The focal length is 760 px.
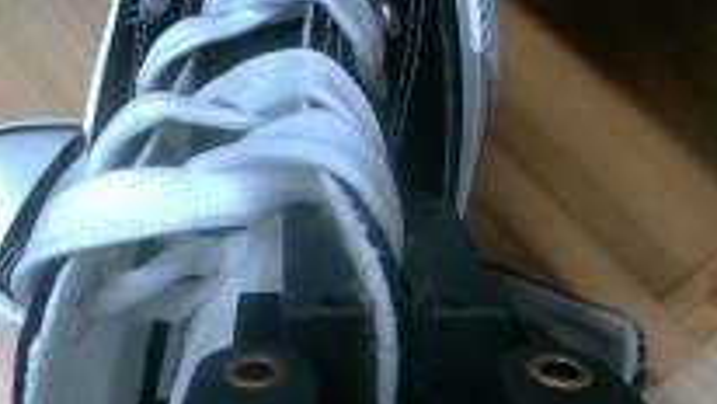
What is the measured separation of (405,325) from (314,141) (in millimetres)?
31

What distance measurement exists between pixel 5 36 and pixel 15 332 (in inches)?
5.83

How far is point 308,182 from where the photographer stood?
0.102m

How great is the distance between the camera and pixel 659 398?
27.3 cm

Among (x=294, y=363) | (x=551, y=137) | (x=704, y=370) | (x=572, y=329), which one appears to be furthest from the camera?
(x=551, y=137)

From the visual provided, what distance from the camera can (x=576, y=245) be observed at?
0.290 m

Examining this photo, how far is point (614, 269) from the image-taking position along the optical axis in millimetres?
286

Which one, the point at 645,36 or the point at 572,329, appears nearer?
the point at 572,329

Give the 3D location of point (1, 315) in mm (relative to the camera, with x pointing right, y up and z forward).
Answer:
(-123, -39, 250)

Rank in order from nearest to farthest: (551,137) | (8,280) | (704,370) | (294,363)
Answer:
(294,363) < (8,280) < (704,370) < (551,137)

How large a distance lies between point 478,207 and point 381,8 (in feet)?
0.509

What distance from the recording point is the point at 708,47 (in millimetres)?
336

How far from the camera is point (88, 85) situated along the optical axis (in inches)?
13.04

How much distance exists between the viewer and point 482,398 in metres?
0.076

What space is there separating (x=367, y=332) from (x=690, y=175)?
26.2cm

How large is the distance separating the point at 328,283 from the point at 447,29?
8.6 centimetres

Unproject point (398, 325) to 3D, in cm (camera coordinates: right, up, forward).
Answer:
(0.4, -1.4, 8.5)

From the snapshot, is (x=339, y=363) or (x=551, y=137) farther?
(x=551, y=137)

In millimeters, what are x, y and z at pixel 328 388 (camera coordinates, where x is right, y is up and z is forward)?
(-3, -20, 81)

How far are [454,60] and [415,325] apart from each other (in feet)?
0.269

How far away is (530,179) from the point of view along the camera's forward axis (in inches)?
12.07

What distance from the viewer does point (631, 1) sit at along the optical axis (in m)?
0.347
